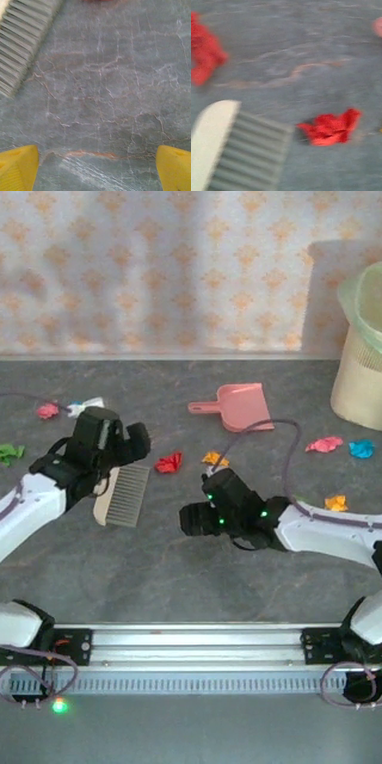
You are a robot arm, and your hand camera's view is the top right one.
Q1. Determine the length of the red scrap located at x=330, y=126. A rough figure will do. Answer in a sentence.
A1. The longest visible dimension of the red scrap located at x=330, y=126 is 6 centimetres.

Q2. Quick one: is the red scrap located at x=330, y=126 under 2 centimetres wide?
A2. No

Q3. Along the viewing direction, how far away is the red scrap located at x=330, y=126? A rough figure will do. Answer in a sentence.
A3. From the lens, the red scrap located at x=330, y=126 is about 25 centimetres away.

